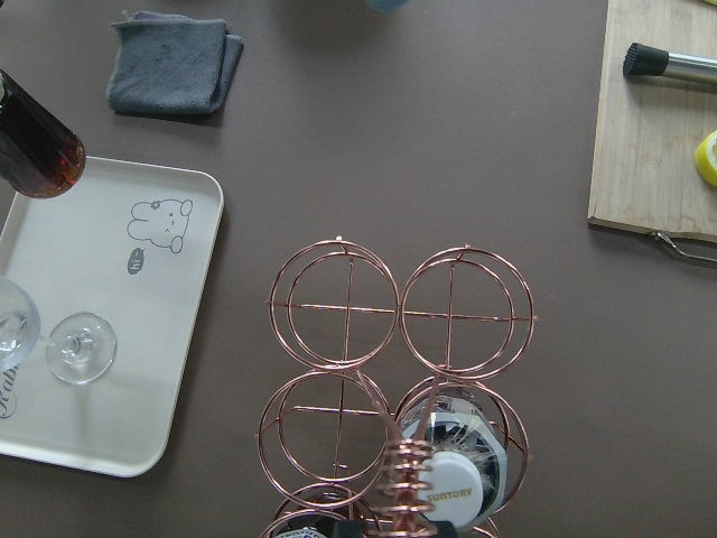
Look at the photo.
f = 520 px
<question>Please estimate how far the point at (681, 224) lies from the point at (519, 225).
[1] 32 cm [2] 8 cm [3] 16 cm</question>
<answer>3</answer>
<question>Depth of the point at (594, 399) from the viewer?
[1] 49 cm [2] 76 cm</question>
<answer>1</answer>
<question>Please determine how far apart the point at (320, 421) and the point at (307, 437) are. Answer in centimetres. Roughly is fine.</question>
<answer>2 cm.</answer>
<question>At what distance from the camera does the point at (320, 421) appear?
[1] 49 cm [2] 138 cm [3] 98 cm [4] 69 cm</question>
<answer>1</answer>
